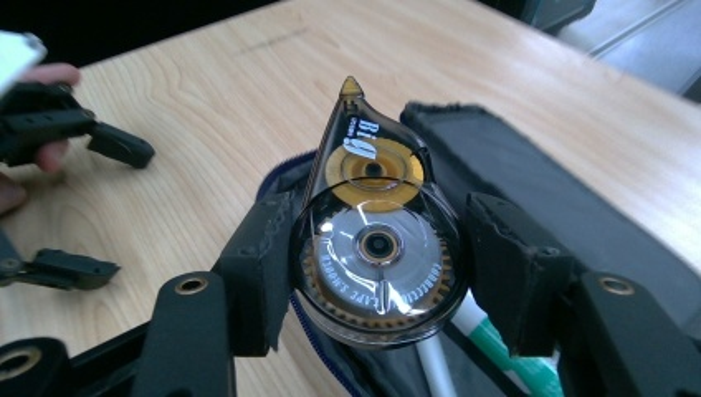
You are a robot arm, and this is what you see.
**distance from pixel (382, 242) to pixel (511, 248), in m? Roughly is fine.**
0.03 metres

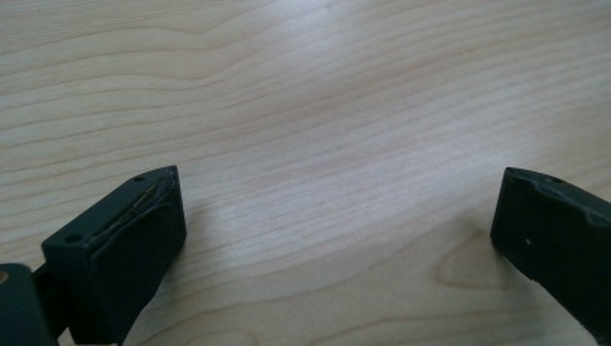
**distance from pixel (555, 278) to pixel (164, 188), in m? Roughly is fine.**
0.09 metres

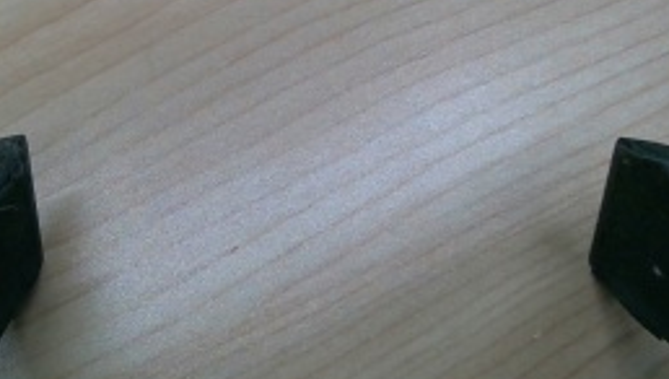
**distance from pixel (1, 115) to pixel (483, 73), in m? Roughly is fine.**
0.09 metres

